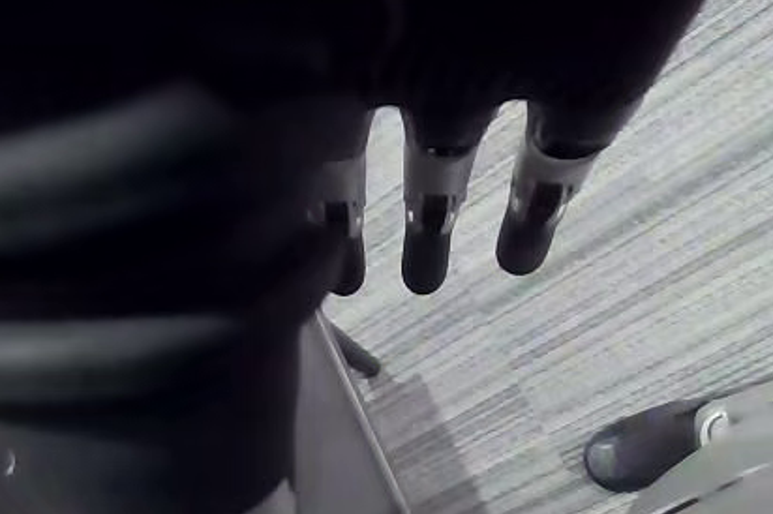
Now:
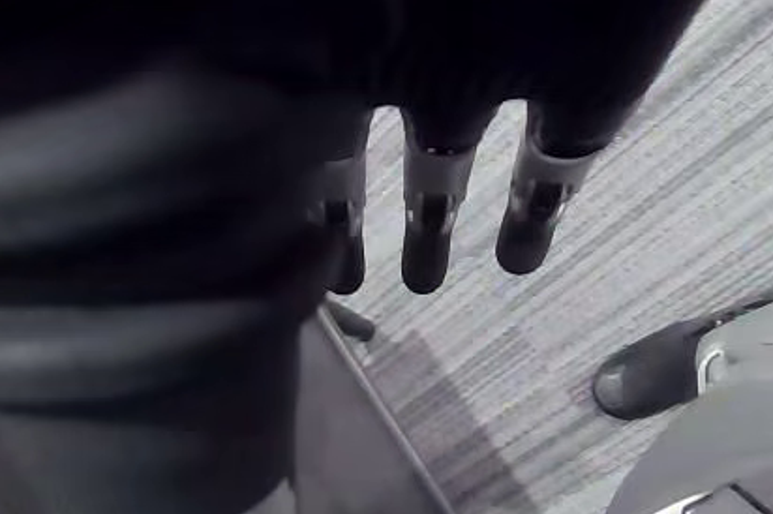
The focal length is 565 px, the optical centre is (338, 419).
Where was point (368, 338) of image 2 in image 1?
[372, 375]
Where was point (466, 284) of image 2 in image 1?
[473, 337]
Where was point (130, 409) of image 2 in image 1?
on the gripper
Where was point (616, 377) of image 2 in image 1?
[608, 448]
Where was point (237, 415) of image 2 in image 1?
on the gripper
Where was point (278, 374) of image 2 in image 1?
on the gripper
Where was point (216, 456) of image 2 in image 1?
on the gripper
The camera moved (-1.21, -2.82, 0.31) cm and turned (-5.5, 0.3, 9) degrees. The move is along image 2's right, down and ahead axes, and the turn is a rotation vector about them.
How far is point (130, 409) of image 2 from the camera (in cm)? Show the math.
Same point in image 1: it moves with the camera, so can't triangulate
Estimated depth ≈ 5.6 cm
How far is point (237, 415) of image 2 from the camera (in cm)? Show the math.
Same point in image 1: it moves with the camera, so can't triangulate
Estimated depth ≈ 6.2 cm
